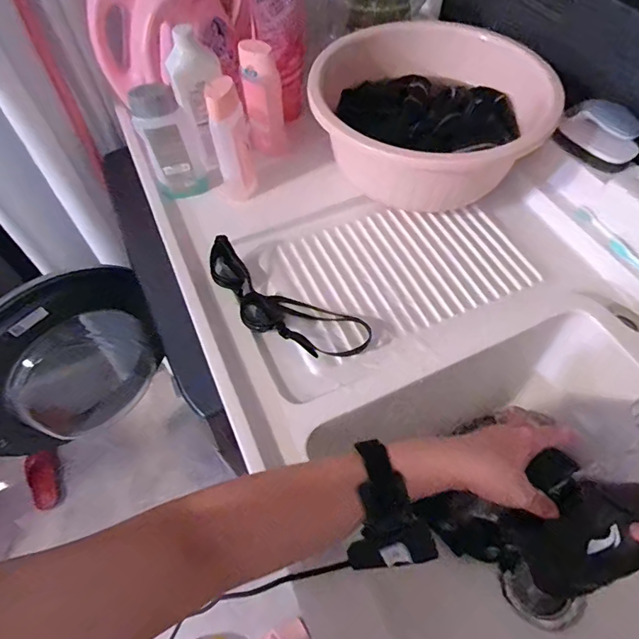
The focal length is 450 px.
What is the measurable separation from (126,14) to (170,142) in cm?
27.2

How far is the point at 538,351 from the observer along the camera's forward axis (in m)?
0.605

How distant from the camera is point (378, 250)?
63.3cm

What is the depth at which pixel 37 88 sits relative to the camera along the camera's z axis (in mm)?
778

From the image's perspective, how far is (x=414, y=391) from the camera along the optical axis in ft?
1.706

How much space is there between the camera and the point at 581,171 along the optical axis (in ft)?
2.059

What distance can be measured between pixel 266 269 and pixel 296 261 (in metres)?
0.043

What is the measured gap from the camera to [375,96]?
2.307ft

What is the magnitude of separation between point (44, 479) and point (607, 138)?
5.312ft

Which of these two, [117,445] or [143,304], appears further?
[117,445]

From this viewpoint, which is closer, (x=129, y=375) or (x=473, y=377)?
(x=473, y=377)

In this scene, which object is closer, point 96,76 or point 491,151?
point 491,151

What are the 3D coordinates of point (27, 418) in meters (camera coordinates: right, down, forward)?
(-0.638, 0.216, 0.975)

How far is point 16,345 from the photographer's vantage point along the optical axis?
87.2 cm

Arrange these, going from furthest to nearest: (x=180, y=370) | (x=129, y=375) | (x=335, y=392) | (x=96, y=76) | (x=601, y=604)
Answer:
(x=129, y=375)
(x=180, y=370)
(x=96, y=76)
(x=601, y=604)
(x=335, y=392)

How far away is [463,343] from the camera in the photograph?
21.18 inches

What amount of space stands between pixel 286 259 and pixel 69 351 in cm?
64.6

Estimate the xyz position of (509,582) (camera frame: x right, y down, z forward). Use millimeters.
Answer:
(260, 360, 609)

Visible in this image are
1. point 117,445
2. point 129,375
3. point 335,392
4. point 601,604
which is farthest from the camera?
point 117,445

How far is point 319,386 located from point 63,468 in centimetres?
124.5

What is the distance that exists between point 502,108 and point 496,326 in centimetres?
34.7

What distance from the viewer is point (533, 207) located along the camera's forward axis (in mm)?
676

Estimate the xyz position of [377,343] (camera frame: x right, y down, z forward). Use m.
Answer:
(0.072, 0.029, 0.547)
